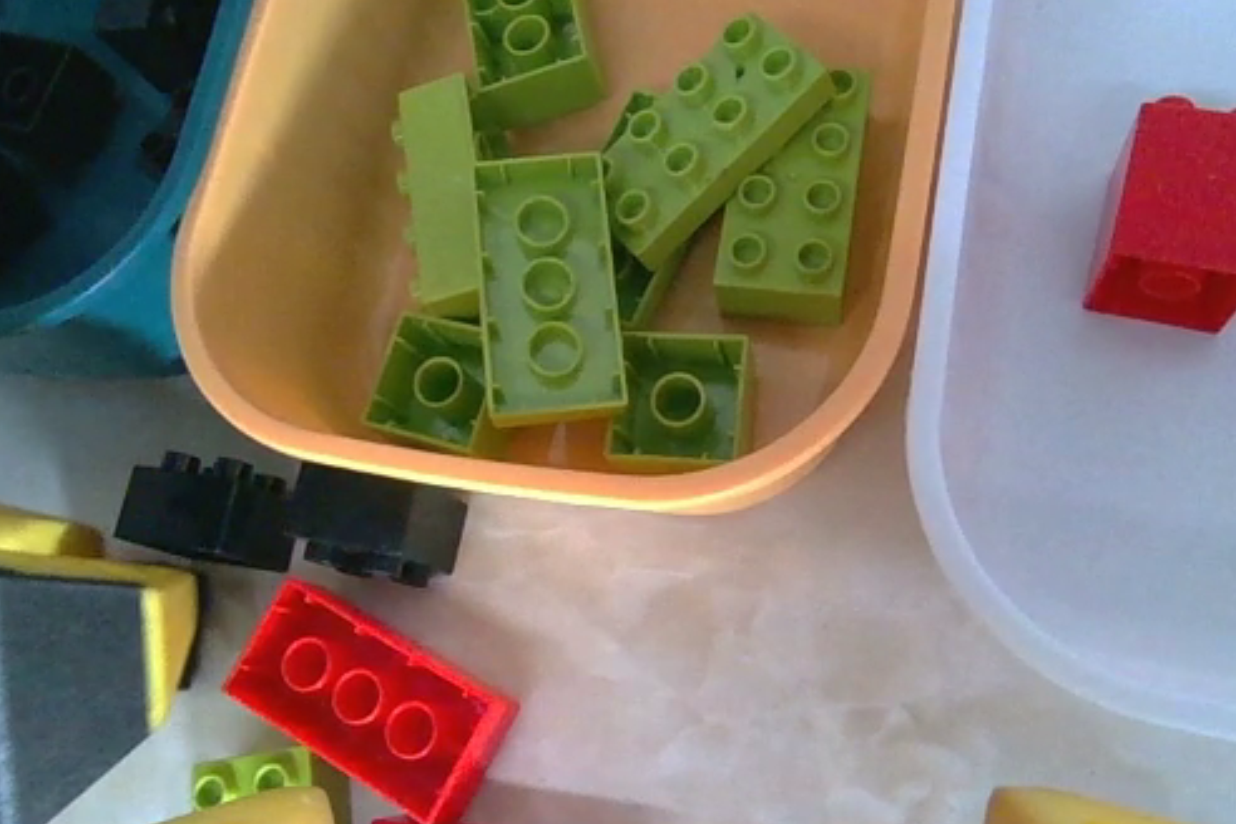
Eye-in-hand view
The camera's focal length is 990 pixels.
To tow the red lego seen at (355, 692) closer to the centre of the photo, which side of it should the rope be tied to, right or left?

Right

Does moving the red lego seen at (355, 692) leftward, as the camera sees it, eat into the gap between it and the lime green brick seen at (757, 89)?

No

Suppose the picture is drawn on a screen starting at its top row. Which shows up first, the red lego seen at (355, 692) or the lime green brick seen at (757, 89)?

The lime green brick

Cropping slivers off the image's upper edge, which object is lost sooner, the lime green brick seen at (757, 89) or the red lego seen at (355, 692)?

The lime green brick

